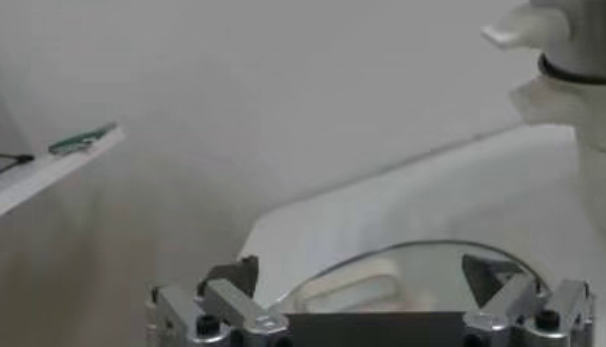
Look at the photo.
camera depth of the point at (x=145, y=204) - 84 centimetres.
distance from camera to the point at (x=197, y=28) - 72 centimetres.
the point at (x=480, y=8) camera range - 65 centimetres.
nearer to lens (the point at (x=390, y=31) / the point at (x=70, y=271)) - The point at (x=390, y=31).
real distance the point at (x=242, y=61) to the point at (x=70, y=271) - 49 centimetres.
the point at (x=242, y=61) range from camera - 73 centimetres.
